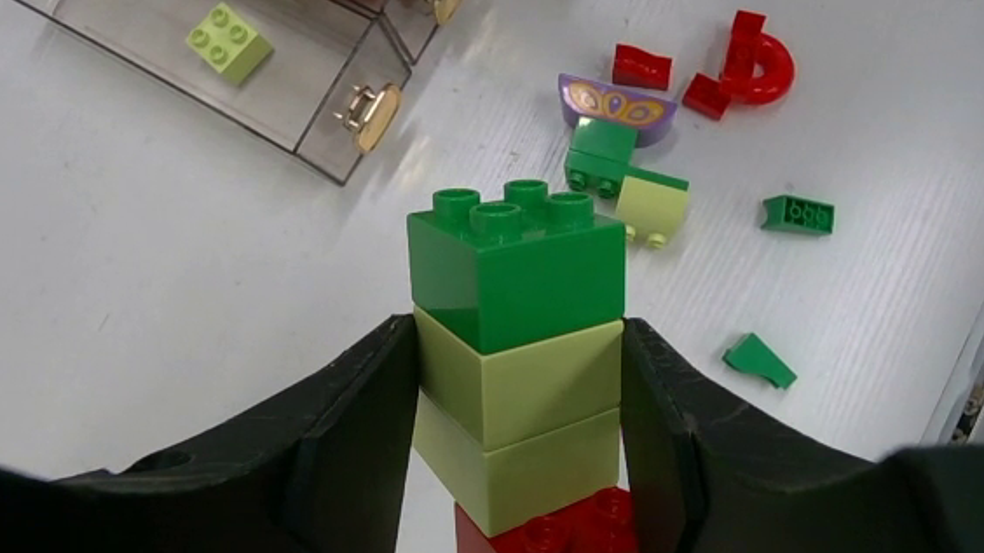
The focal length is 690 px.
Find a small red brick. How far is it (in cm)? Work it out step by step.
Pixel: (642, 65)
Edge pixels: (613, 63), (670, 71)
Size in pixels = √((670 − 613)² + (71 − 63)²) = 58 px
Actual size ≈ 3.2 cm
Distance = focal length × actual size / size in pixels = 690 × 3.2 / 58 = 38.1 cm
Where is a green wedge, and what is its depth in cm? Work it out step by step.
Pixel: (758, 360)
Edge pixels: (735, 343), (782, 390)
Size in pixels = √((782 − 735)² + (390 − 343)²) = 66 px
Actual size ≈ 3.3 cm
Distance = focal length × actual size / size in pixels = 690 × 3.3 / 66 = 34.5 cm
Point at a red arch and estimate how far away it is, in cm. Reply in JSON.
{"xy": [761, 65], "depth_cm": 37.3}
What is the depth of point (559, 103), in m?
0.385
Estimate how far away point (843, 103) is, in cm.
37.3
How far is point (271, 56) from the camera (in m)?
0.402
